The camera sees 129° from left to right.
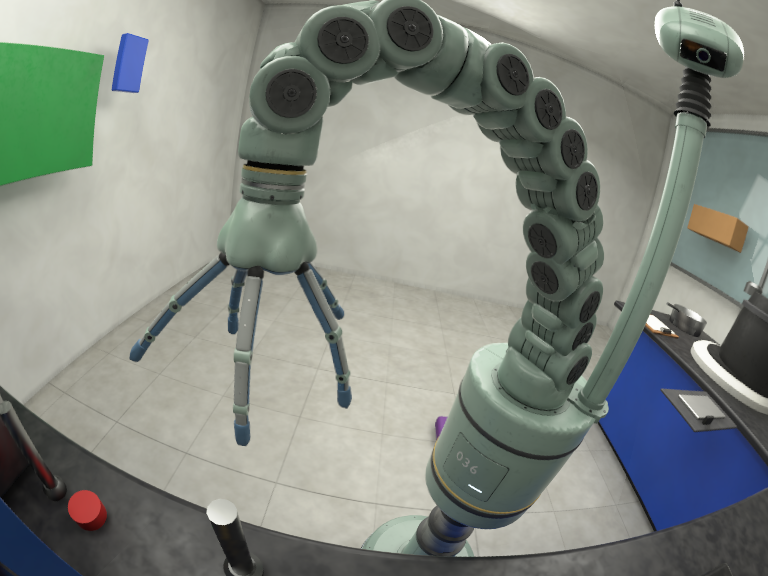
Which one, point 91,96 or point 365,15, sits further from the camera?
point 91,96

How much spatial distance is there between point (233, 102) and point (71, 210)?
2346 mm

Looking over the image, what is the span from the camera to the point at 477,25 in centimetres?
284.0

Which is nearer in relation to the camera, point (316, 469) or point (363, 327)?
point (316, 469)

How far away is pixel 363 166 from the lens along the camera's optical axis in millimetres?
3638

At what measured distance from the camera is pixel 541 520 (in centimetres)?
138.7

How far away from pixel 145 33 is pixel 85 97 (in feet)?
2.977

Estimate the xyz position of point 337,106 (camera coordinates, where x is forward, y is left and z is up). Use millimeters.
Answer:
(3387, 517, 2018)

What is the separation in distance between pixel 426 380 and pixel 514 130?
229.5 cm

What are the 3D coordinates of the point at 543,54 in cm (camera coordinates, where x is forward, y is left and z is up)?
(296.6, -183.7, 269.0)

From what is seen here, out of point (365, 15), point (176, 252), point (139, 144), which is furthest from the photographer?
point (176, 252)

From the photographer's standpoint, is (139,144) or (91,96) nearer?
(91,96)

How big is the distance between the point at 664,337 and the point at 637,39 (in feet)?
8.327

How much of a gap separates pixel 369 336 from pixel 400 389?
0.693 metres

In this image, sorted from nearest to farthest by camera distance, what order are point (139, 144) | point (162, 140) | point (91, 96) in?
1. point (91, 96)
2. point (139, 144)
3. point (162, 140)

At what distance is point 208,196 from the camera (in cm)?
326.6

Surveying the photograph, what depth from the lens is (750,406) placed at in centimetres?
96.8

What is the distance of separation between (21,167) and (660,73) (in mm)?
4981

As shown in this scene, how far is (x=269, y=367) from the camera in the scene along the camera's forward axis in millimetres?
2224

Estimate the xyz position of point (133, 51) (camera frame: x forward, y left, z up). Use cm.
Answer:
(129.8, 151.6, 143.1)

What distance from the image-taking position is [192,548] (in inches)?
14.83

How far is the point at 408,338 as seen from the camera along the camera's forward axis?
2973 millimetres

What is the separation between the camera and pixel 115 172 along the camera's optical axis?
179.2 centimetres
